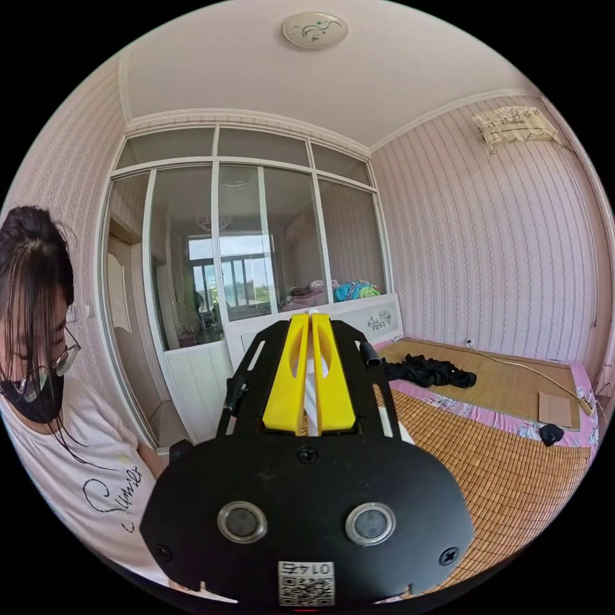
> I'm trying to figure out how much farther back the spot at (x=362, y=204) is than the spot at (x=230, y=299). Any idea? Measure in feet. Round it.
2 ft
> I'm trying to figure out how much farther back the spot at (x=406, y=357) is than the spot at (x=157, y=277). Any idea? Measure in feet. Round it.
1 ft
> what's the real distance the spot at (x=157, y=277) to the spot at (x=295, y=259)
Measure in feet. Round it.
4 ft
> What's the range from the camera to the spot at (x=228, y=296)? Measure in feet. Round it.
4 ft
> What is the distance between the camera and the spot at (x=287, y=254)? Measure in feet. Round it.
5 ft
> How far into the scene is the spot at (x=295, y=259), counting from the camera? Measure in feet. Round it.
5 ft
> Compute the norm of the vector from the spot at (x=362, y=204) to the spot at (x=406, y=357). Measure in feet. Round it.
6 ft
